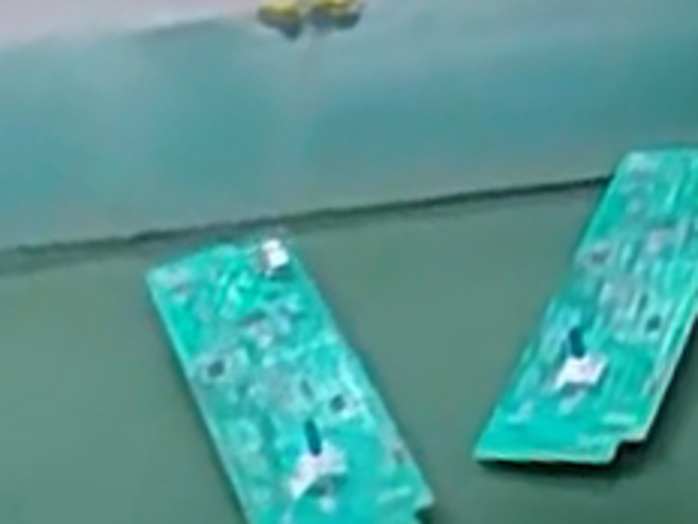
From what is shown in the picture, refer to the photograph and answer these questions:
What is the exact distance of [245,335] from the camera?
118.0 cm

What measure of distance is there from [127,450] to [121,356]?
7.7 centimetres

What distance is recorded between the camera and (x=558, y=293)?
1.161 meters

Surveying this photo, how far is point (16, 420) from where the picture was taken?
47.16 inches

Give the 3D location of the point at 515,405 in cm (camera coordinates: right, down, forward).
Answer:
(8.3, 7.1, 109.5)

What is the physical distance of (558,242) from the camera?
1.209 m

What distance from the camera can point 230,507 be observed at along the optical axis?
1.076 meters

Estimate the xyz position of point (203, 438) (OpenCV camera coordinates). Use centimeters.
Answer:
(-7.4, 8.9, 113.1)

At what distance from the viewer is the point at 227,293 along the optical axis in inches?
47.73

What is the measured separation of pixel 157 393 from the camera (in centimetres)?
117.0

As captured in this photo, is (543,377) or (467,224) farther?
(467,224)

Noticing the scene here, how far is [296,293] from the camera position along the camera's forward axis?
119.3cm

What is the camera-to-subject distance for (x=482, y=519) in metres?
1.043

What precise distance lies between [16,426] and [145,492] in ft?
0.379

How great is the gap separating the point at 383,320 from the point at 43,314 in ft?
0.643

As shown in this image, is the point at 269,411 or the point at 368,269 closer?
the point at 269,411

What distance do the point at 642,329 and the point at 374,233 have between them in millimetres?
231

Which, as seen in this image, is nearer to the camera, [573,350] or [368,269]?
[573,350]

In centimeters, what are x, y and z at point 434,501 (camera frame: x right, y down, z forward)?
(4.0, 11.2, 103.4)

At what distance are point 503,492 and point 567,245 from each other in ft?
0.628

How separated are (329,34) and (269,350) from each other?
542mm
